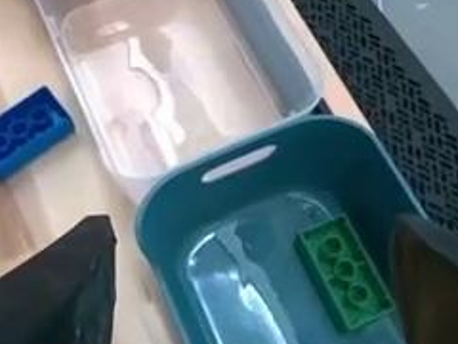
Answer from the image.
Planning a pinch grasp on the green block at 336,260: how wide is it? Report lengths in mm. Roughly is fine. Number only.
37
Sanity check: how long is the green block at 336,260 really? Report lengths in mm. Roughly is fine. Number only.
64
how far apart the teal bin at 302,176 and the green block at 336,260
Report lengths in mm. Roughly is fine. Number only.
57
